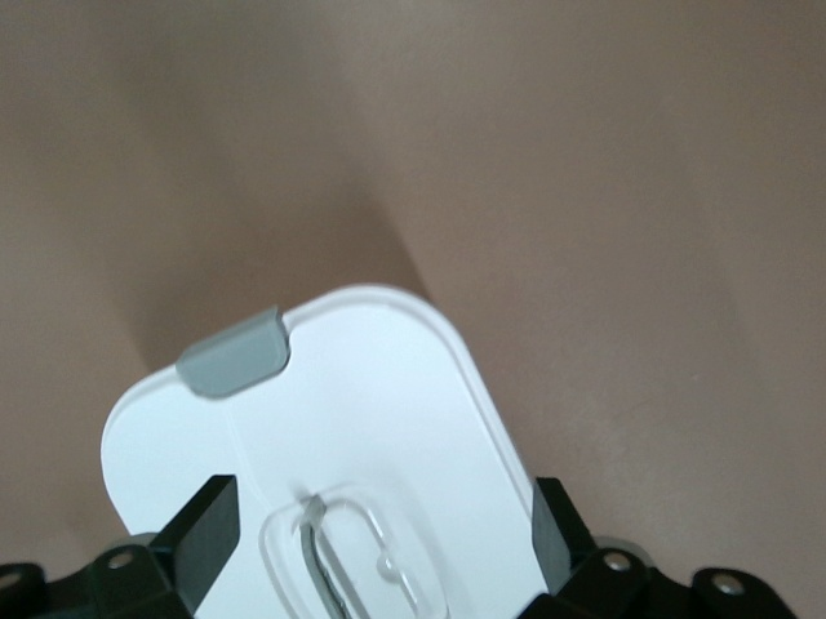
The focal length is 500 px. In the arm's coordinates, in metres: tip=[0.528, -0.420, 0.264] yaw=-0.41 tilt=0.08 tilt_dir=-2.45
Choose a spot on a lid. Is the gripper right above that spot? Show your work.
Lid: at (363, 388)
Where the gripper would land: (406, 394)
Gap right in the picture: about -0.024 m
Gap up in the picture: about 0.004 m
Picture right, in the arm's axes = (cos(yaw), sin(yaw)) = (cos(-0.41), sin(-0.41)) = (0.917, -0.399)
Picture up, in the arm's axes = (-sin(yaw), cos(yaw)) = (0.399, 0.917)
Move = gap right * picture right + gap up * picture up = -0.024 * (0.917, -0.399) + 0.004 * (0.399, 0.917) = (-0.020, 0.013) m
Target = tip + move = (0.528, -0.420) + (-0.020, 0.013) = (0.508, -0.407) m
Length of the move = sqrt((-0.020)^2 + 0.013^2) = 0.024 m
Lined up (within 0.02 m)? 0.024 >= 0.02, so no
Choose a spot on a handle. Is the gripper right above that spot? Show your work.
Handle: at (318, 560)
Where the gripper would land: (406, 394)
Gap right in the picture: about -0.055 m
Gap up in the picture: about -0.102 m
Picture right, in the arm's axes = (cos(yaw), sin(yaw)) = (cos(-0.41), sin(-0.41)) = (0.917, -0.399)
Picture up, in the arm's axes = (-sin(yaw), cos(yaw)) = (0.399, 0.917)
Move = gap right * picture right + gap up * picture up = -0.055 * (0.917, -0.399) + (-0.102) * (0.399, 0.917) = (-0.091, -0.072) m
Target = tip + move = (0.528, -0.420) + (-0.091, -0.072) = (0.437, -0.492) m
Length of the move = sqrt((-0.091)^2 + (-0.072)^2) = 0.116 m
Lined up (within 0.02 m)? 0.116 >= 0.02, so no
